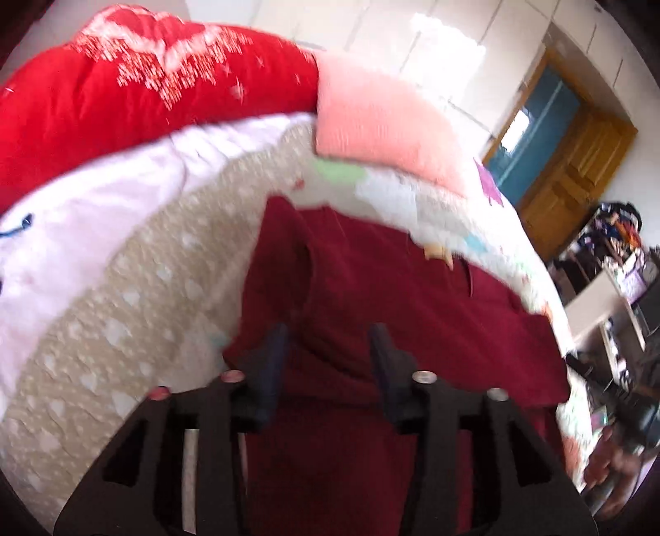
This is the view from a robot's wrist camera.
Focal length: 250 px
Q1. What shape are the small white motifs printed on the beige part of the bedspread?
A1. They are heart-shaped.

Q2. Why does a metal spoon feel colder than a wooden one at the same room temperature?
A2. Metal conducts heat away from your hand faster than wood does.

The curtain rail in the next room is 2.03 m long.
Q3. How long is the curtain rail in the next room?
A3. 2.03 m

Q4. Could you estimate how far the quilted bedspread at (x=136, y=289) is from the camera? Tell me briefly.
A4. It's 6 inches away.

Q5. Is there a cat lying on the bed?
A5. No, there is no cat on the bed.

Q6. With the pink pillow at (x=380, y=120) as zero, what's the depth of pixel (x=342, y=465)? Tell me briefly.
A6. Roughly -10 inches.

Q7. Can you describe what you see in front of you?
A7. A dark red garment lies on a bed with a patterned cover, with red and pink pillows behind it, a wooden door in the background and black gripper jaws in the foreground.

